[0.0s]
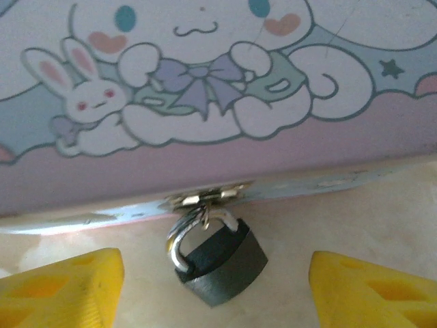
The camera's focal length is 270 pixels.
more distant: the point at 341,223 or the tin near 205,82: the point at 341,223
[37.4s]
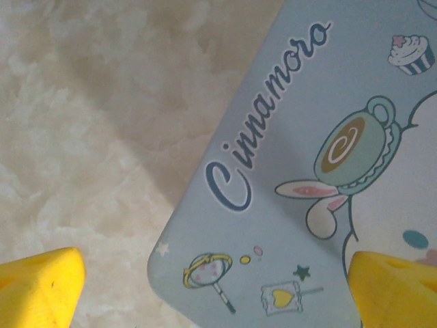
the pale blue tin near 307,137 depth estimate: 10 centimeters
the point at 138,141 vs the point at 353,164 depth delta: 11 centimeters
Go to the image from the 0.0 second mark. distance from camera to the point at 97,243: 12 centimeters
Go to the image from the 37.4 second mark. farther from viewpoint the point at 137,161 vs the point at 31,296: the point at 137,161
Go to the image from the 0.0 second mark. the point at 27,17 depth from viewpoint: 7 centimeters
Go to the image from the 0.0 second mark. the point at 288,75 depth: 6 centimeters
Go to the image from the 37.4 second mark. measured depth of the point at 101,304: 20 centimeters
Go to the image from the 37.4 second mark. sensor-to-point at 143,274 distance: 20 centimeters
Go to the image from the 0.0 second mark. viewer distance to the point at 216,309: 12 centimeters
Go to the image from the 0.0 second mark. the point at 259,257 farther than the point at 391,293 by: 4 centimeters
